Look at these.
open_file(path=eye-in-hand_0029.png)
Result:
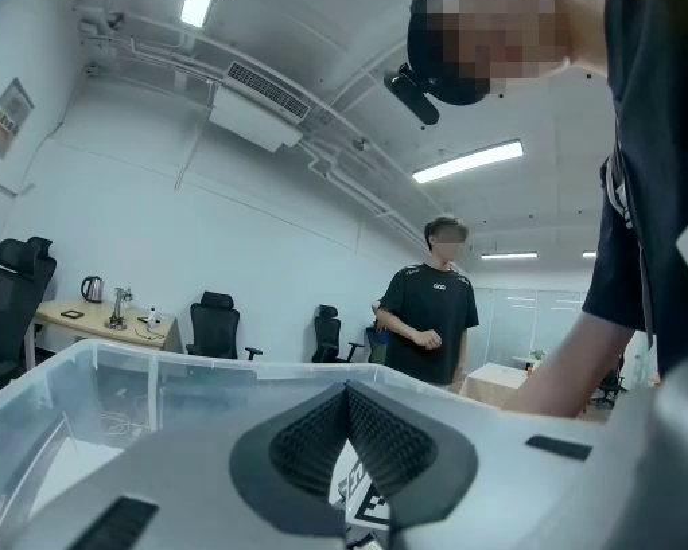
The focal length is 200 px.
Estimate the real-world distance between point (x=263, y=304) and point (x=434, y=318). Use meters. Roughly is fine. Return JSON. {"result_m": 2.0}
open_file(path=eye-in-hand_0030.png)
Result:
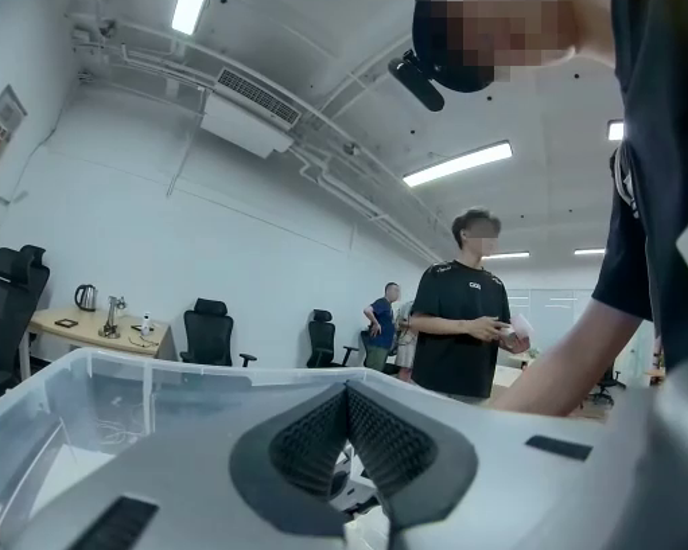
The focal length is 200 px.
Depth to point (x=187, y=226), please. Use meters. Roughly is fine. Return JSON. {"result_m": 1.8}
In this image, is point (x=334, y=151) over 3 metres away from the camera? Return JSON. {"result": false}
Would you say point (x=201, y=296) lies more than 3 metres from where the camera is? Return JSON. {"result": false}
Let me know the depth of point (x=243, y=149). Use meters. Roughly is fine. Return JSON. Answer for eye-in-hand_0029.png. {"result_m": 2.1}
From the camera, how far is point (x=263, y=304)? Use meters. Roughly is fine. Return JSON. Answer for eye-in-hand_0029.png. {"result_m": 2.3}
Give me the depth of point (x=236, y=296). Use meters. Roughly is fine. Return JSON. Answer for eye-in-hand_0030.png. {"result_m": 2.2}
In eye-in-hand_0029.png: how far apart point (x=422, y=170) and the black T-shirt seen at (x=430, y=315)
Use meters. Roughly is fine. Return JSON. {"result_m": 1.8}
